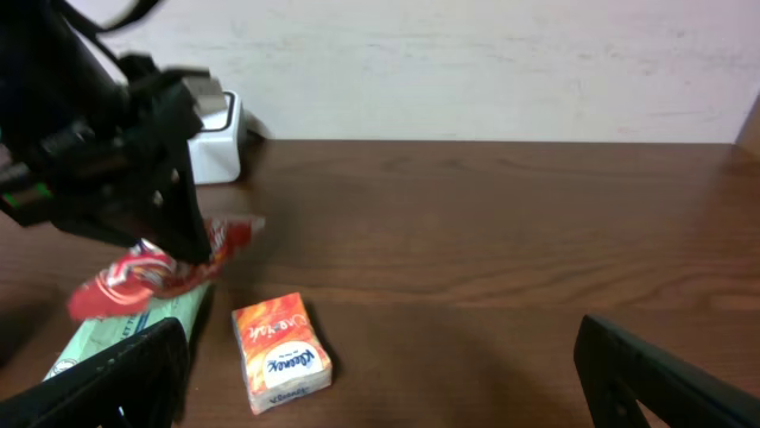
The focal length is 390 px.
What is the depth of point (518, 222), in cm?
41.3
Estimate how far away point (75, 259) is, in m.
0.37
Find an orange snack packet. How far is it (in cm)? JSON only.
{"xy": [286, 360], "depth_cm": 24.2}
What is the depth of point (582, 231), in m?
0.40
